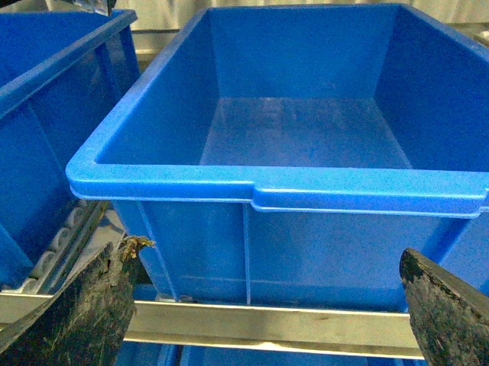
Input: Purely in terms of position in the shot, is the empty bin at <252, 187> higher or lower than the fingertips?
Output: higher
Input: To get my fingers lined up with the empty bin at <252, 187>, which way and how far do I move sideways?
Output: left by 0.4 cm
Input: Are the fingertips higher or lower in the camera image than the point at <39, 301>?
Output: higher
